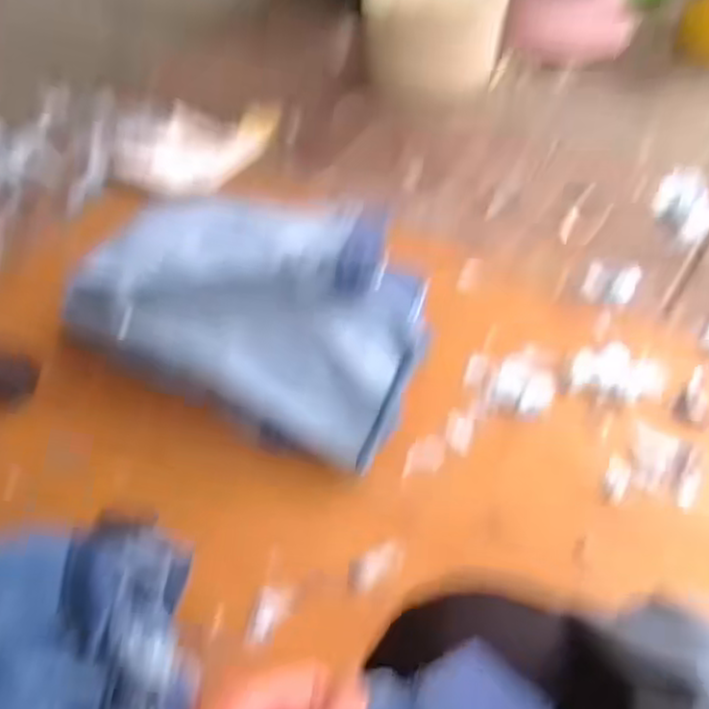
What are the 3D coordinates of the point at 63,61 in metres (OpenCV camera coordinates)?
(-0.782, -0.790, 2.005)

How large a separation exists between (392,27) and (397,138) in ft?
0.784

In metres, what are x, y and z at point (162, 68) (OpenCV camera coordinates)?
(-0.472, -0.704, 1.836)

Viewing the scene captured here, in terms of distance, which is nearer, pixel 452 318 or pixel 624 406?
pixel 624 406

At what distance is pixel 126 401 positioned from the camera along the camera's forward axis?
105.3 cm

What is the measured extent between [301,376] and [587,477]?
14.37 inches

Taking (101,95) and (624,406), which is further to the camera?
(101,95)

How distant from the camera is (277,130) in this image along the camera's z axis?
1.559 metres

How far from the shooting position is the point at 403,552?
851 mm

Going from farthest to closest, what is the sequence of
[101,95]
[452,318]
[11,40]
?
[11,40]
[101,95]
[452,318]

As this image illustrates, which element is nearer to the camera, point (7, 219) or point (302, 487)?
point (302, 487)

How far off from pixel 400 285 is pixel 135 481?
0.450 metres

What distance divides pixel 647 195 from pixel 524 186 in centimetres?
21.2

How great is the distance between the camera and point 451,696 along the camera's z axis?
32.0 cm

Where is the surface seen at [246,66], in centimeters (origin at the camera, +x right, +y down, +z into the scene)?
(-26.3, -70.0, 181.1)

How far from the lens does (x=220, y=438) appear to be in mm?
1002

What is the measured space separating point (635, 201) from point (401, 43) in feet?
1.923

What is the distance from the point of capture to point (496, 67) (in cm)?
169.5

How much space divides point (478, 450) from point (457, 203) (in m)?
0.559

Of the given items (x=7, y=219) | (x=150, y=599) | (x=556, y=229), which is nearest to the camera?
(x=150, y=599)

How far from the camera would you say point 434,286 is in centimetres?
112.3

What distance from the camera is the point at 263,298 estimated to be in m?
0.937

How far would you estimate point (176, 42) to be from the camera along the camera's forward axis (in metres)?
1.982
